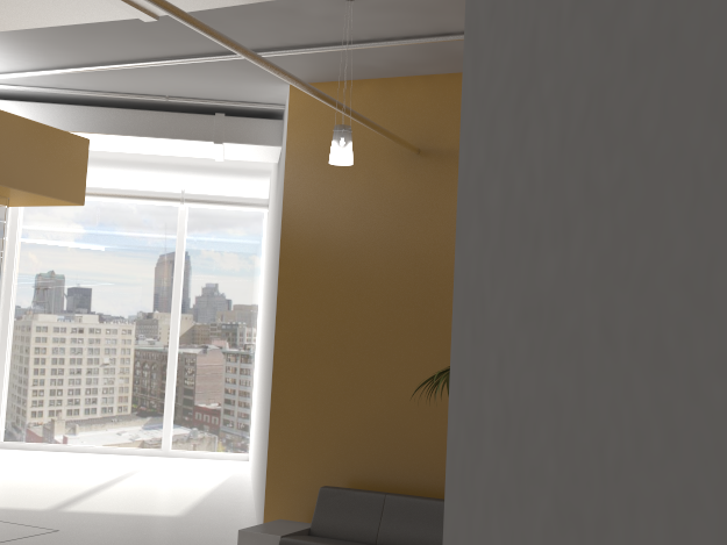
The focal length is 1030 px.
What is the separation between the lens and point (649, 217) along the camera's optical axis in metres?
0.96

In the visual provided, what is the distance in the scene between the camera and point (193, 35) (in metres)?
8.52

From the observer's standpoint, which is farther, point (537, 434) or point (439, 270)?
point (439, 270)

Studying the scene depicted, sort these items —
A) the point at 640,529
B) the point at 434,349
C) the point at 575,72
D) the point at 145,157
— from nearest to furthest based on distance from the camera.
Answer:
the point at 640,529, the point at 575,72, the point at 434,349, the point at 145,157

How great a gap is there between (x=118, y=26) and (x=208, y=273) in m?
9.66

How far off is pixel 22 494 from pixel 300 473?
4.63 meters

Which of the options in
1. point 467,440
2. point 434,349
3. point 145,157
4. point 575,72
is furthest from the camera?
point 145,157

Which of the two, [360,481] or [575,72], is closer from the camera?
[575,72]

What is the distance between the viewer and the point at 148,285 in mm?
17613

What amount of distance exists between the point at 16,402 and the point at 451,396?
16696mm

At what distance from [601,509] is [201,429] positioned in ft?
55.7

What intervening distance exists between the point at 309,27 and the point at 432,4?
1138 millimetres

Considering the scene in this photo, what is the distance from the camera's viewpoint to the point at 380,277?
30.9ft

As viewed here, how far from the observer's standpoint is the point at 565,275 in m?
1.19

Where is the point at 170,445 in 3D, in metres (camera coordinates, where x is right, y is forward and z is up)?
(-3.28, 17.47, -2.94)

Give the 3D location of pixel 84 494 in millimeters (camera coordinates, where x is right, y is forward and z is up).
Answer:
(-3466, 12728, -2757)

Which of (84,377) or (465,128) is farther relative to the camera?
(84,377)

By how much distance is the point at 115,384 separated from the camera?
1743cm

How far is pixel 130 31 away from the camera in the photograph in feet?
27.9

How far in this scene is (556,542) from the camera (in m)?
1.17

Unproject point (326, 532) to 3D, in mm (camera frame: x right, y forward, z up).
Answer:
(-321, 8846, -2215)

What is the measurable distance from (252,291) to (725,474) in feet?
56.4

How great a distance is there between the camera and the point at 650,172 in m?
0.96
